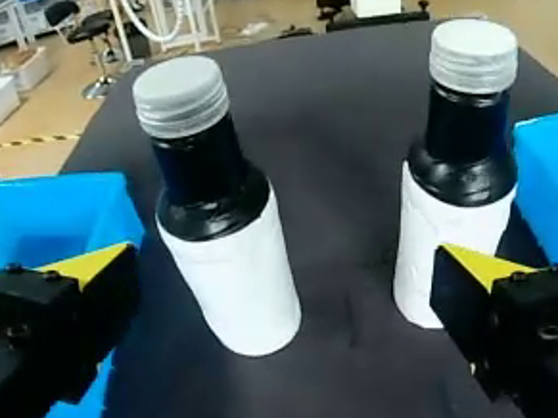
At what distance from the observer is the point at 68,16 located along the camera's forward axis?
2217 millimetres

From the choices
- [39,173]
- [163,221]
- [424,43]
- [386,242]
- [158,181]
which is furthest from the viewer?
[39,173]

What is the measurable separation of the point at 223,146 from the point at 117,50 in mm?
2903

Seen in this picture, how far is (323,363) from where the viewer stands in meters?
0.26

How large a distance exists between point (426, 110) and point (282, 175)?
0.641ft

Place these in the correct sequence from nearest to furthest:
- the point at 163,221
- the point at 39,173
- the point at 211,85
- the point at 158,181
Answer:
1. the point at 211,85
2. the point at 163,221
3. the point at 158,181
4. the point at 39,173

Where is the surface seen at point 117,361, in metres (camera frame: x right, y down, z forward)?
(-0.120, 0.122, 0.277)

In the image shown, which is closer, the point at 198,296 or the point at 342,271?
the point at 198,296

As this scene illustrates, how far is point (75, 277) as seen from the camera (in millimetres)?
88

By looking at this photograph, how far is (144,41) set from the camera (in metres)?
2.63

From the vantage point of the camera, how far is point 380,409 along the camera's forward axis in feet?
0.75

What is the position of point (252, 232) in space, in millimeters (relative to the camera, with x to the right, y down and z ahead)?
(-13, 12, 193)

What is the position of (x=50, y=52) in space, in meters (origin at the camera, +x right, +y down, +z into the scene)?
(-2.245, -1.367, 3.268)

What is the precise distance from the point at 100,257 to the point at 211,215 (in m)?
0.08

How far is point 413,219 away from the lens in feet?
0.68

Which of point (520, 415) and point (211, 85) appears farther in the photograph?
point (520, 415)

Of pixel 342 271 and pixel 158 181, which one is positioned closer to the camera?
pixel 342 271

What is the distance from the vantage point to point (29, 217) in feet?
1.17

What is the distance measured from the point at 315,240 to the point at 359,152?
0.13 meters

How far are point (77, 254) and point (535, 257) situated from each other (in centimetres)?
39.6

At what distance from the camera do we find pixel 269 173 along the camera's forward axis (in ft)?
1.37

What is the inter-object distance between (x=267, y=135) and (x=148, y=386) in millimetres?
308

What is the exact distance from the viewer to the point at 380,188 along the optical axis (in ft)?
1.23
